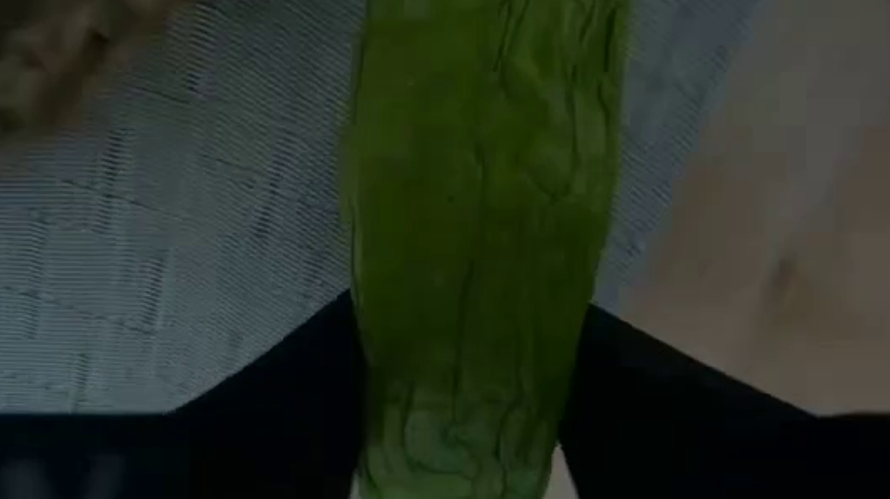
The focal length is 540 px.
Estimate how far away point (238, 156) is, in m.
0.105
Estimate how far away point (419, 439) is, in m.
0.078
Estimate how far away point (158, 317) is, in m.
0.116
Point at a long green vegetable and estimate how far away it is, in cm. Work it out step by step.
Location: (480, 168)
Edge pixels: (347, 201), (607, 220)
Size in the image = sqrt((607 - 347)^2 + (220 - 201)^2) = 261 px
Actual size: about 3.4 cm
Depth = focal length * actual size / size in the image = 540 * 3.4 / 261 = 7.0 cm
